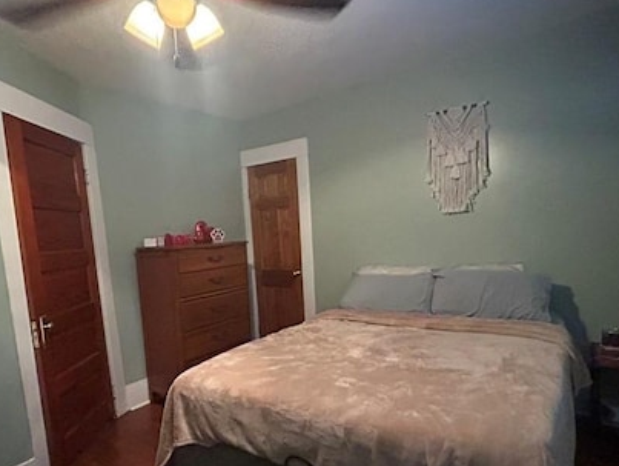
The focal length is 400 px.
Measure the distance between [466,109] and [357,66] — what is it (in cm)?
79

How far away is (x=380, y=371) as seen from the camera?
157 centimetres

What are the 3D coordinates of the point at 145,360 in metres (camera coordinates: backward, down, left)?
(-2.91, 1.02, 1.31)

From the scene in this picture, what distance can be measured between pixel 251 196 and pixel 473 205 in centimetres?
195

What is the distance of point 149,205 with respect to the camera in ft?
10.1

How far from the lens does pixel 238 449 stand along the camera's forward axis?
4.50 feet

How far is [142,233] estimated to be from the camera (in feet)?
9.83

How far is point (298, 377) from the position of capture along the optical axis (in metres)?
1.52

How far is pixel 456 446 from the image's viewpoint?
107 centimetres

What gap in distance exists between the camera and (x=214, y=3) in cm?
197

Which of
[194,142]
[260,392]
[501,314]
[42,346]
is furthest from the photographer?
[194,142]

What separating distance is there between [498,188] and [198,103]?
7.78 feet

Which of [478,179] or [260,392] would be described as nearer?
[260,392]

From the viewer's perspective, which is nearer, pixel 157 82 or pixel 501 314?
pixel 501 314

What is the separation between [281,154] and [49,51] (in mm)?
1881

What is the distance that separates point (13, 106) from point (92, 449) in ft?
6.50

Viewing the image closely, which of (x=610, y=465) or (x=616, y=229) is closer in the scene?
(x=610, y=465)

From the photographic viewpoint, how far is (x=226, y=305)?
3133 mm

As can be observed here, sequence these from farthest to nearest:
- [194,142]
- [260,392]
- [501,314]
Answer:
[194,142] > [501,314] > [260,392]

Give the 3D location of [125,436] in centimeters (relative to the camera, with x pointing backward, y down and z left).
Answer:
(-233, 133, 121)

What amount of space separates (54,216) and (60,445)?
131cm

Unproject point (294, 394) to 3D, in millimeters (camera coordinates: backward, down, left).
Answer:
(-1373, 593, 61)

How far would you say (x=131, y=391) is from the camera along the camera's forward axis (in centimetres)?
278
